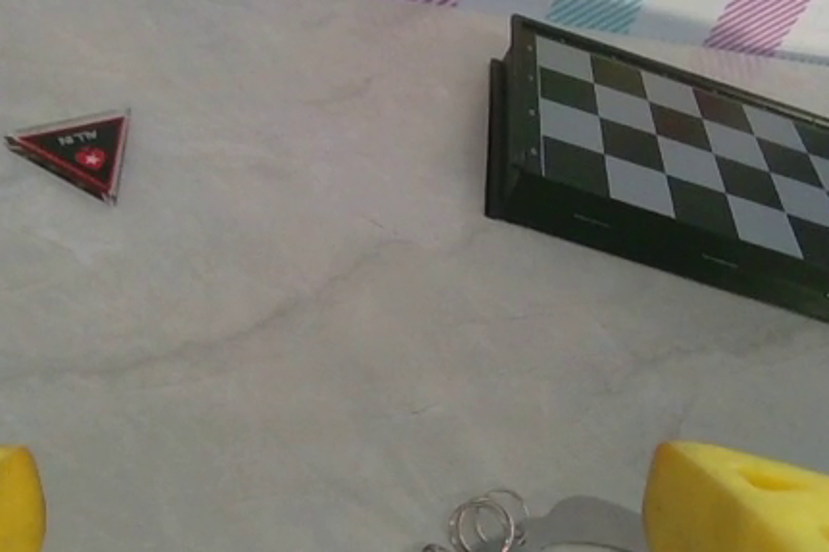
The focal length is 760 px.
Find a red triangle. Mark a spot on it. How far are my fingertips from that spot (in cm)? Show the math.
Where the fingertips would meet: at (343, 486), depth ≈ 9.3 cm
Red triangle: at (81, 150), depth ≈ 39.2 cm
Forward = object depth - fingertip depth = 39.2 - 9.3 = 29.9 cm
Right of the fingertips ≈ -13.4 cm
Down from the fingertips ≈ -6.1 cm
Total distance = √(forward² + right² + down²) = √(29.9² + (-13.4)² + (-6.1)²) = 33.3 cm
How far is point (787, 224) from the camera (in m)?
0.450
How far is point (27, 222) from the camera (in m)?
0.360
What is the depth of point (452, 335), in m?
0.377
